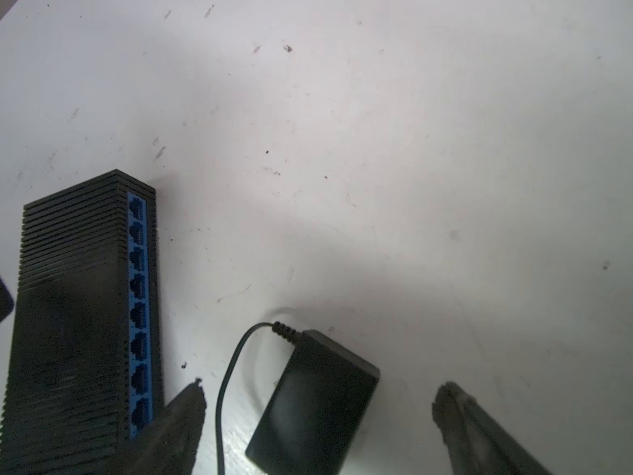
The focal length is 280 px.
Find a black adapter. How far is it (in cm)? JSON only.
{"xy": [306, 429], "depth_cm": 10.1}
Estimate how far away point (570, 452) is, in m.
0.10
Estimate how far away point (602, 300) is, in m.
0.11
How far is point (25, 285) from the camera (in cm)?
14.7
